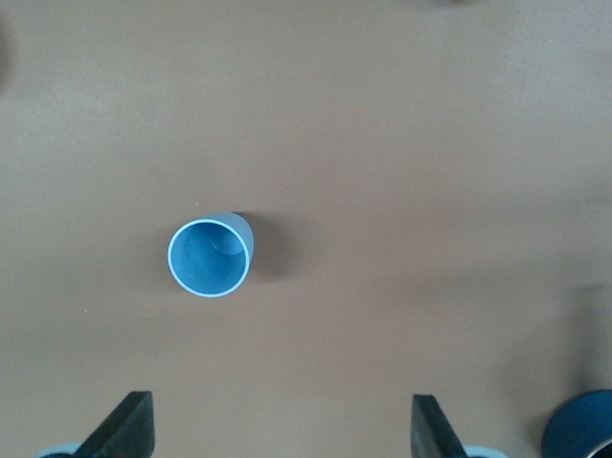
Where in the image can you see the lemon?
This photo doesn't show any lemon.
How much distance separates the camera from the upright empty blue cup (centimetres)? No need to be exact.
It's 51 centimeters away.
